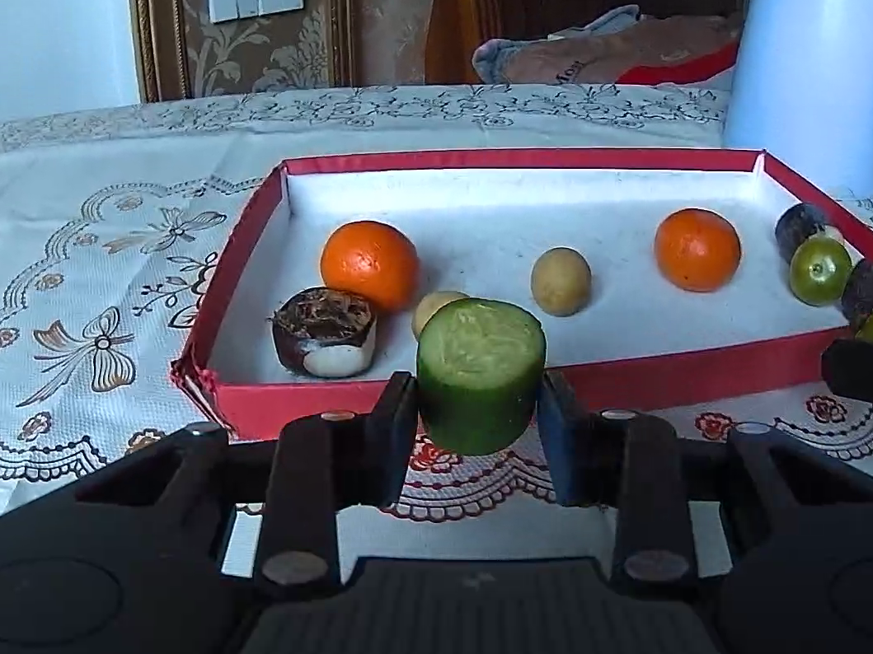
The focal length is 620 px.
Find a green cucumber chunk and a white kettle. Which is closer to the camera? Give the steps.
Green cucumber chunk: pixel (481, 350), depth ~ 14.6 cm
White kettle: pixel (819, 90), depth ~ 39.9 cm
Comparison: 14.6 < 39.9
Closer to the camera: green cucumber chunk
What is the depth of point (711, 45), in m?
1.520
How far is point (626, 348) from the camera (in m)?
0.255
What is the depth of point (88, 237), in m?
0.332
